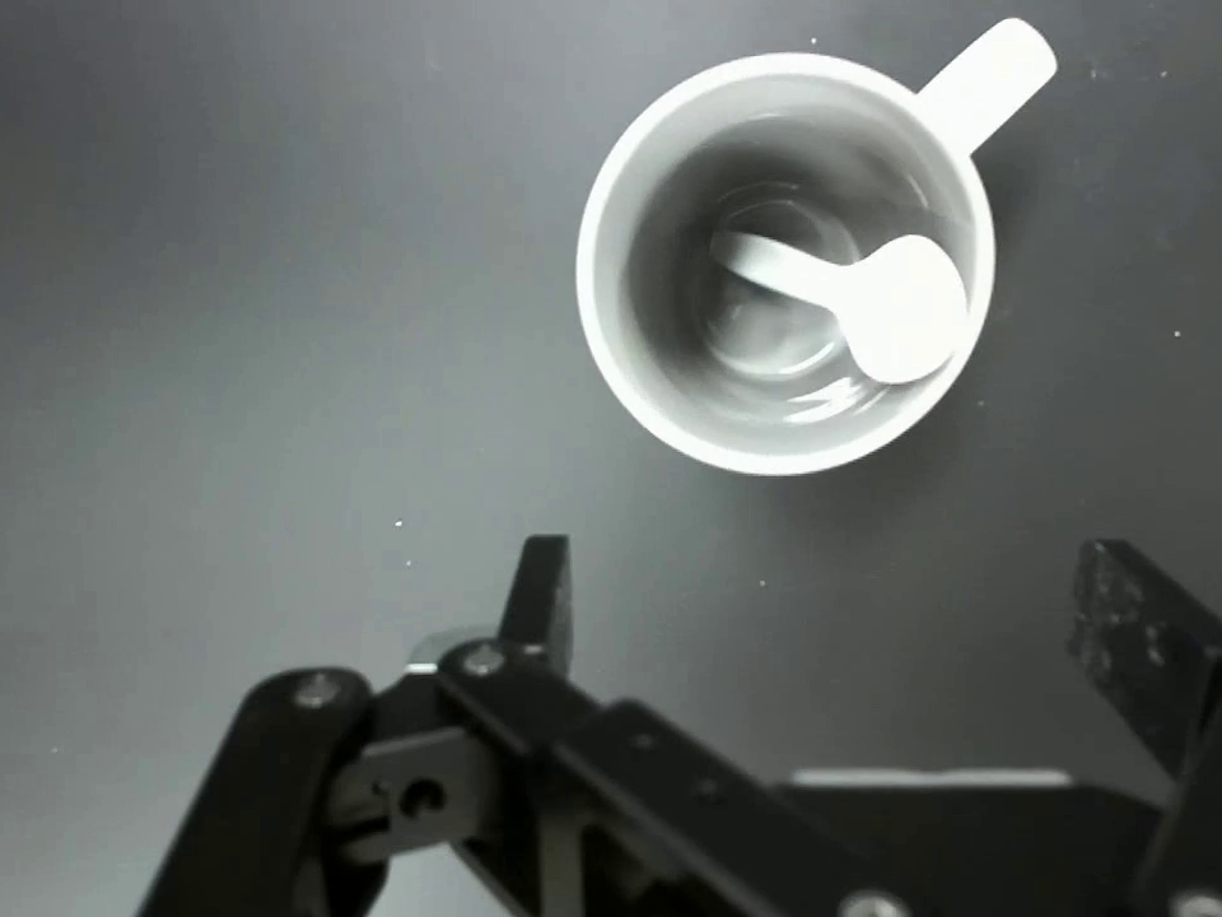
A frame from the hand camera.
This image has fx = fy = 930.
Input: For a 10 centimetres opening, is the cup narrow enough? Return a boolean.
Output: true
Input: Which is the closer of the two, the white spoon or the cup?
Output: the white spoon
